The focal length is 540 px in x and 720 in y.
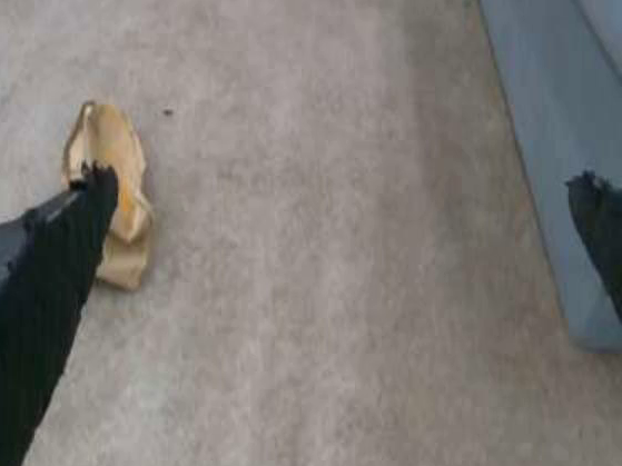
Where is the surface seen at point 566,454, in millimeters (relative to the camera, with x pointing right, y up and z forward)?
(212, -137, 462)

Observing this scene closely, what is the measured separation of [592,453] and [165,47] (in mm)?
609

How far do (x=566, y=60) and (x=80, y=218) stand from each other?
0.52 meters

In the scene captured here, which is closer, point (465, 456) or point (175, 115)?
point (465, 456)

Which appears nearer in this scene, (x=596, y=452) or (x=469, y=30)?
(x=596, y=452)

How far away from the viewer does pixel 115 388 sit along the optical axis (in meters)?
0.46

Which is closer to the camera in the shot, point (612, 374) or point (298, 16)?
point (612, 374)

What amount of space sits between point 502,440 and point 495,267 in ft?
0.49

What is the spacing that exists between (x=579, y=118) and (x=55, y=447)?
1.632ft

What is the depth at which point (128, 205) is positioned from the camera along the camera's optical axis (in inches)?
19.83

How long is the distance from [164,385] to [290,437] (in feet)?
0.37

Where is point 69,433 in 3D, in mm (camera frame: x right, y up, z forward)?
(-192, -119, 437)

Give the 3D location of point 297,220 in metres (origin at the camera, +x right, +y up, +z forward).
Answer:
(-0.014, 0.010, 0.580)

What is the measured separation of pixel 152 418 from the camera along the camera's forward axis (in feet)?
1.47

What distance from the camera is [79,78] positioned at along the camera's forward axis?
68.1 centimetres

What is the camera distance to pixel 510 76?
0.69 m

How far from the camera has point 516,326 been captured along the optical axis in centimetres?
52.7

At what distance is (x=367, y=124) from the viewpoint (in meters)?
0.68

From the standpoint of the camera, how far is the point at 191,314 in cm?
50.5

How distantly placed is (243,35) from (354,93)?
0.591 ft

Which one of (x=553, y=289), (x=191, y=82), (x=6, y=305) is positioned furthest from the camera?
(x=191, y=82)

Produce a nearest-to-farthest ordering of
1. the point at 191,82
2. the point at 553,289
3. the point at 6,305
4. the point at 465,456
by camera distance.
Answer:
1. the point at 6,305
2. the point at 465,456
3. the point at 553,289
4. the point at 191,82

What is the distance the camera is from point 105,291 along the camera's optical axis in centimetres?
51.0
